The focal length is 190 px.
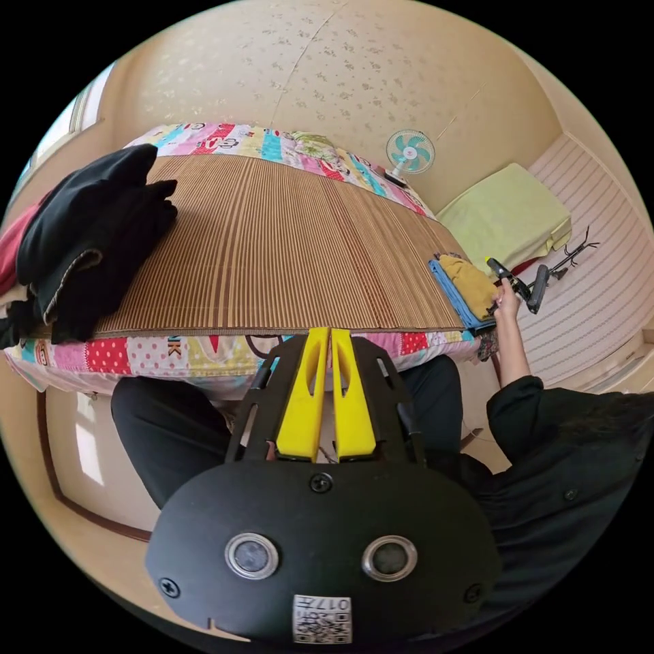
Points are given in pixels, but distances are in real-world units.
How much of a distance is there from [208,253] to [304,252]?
24.3cm

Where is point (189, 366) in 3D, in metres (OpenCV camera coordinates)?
(-0.243, 0.058, 0.282)

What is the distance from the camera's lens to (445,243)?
1033 mm

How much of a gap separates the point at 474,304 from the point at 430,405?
1.586 ft

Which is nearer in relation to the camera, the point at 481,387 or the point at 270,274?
the point at 270,274

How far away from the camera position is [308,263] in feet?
1.55

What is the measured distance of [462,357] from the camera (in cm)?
74.1

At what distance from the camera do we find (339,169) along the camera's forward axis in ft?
3.13

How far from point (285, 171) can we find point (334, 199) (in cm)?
28.3

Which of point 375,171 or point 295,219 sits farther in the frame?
point 375,171

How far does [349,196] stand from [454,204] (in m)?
2.06

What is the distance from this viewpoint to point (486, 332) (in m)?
0.73

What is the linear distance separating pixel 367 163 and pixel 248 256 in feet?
5.64

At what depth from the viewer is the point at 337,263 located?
517 millimetres

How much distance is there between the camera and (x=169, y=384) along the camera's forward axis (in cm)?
28.6

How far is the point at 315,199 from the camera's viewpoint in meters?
0.65

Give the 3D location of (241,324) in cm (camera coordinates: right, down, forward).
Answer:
(-15.9, -1.6, 32.8)

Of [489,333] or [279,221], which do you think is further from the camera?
[489,333]

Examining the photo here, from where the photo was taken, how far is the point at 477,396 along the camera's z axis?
5.682 ft

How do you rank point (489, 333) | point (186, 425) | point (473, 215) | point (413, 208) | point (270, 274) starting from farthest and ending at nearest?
point (473, 215) > point (413, 208) > point (489, 333) > point (270, 274) > point (186, 425)

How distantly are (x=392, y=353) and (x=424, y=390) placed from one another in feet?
0.56

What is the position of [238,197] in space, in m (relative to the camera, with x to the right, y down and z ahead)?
(-0.287, -0.432, 0.481)

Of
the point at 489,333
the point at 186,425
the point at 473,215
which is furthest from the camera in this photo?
the point at 473,215
